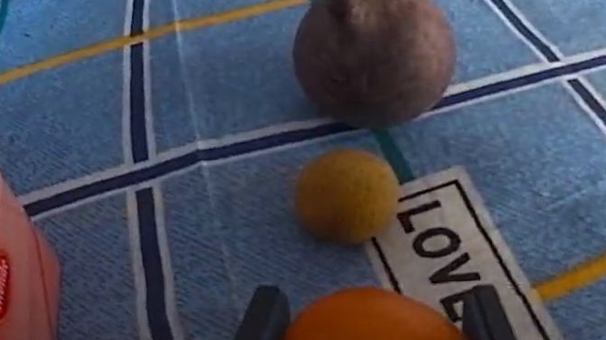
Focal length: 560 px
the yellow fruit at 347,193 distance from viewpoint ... 14 centimeters.
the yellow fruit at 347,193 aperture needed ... 3 centimeters.
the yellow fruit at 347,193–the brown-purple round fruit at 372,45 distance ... 4 centimeters.
